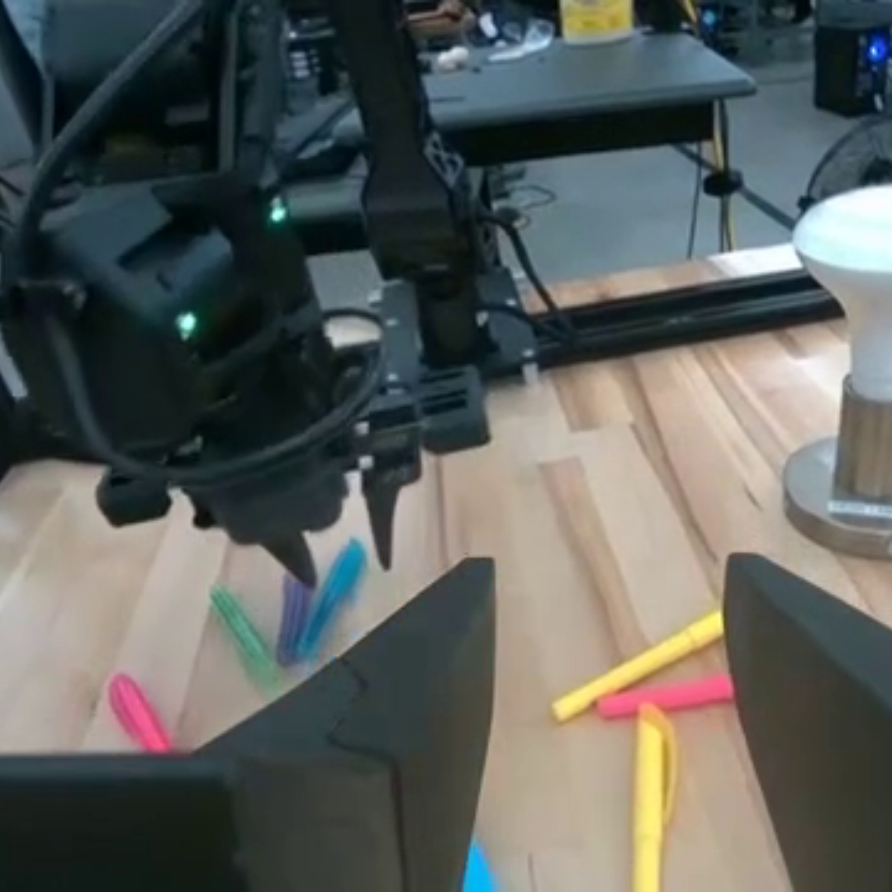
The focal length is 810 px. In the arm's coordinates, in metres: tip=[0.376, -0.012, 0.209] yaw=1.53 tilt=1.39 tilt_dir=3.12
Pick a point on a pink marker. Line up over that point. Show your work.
Pink marker: pixel (699, 692)
Where the gripper would land: below the picture
Error right in the picture: about 0.037 m
Error up in the picture: about 0.169 m
Picture right, in the arm's axes = (cos(yaw), sin(yaw)) = (cos(1.53), sin(1.53)) = (0.041, 0.999)
Picture up, in the arm's axes = (-sin(yaw), cos(yaw)) = (-0.999, 0.041)
Move = error right * picture right + error up * picture up = 0.037 * (0.041, 0.999) + 0.169 * (-0.999, 0.041) = (-0.167, 0.044) m
Goal = tip + move = (0.376, -0.012) + (-0.167, 0.044) = (0.209, 0.032) m
Length of the move = sqrt((-0.167)^2 + 0.044^2) = 0.173 m
Lined up before moving (within 0.02 m)? 0.173 >= 0.02, so no
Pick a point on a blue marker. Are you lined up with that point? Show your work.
Blue marker: pixel (335, 593)
Where the gripper would land: below the picture
Error right in the picture: about -0.150 m
Error up in the picture: about 0.261 m
Picture right, in the arm's axes = (cos(yaw), sin(yaw)) = (cos(1.53), sin(1.53)) = (0.041, 0.999)
Picture up, in the arm's axes = (-sin(yaw), cos(yaw)) = (-0.999, 0.041)
Move = error right * picture right + error up * picture up = -0.150 * (0.041, 0.999) + 0.261 * (-0.999, 0.041) = (-0.267, -0.139) m
Goal = tip + move = (0.376, -0.012) + (-0.267, -0.139) = (0.109, -0.151) m
Length of the move = sqrt((-0.267)^2 + (-0.139)^2) = 0.301 m
Lined up (within 0.02 m)? 0.301 >= 0.02, so no
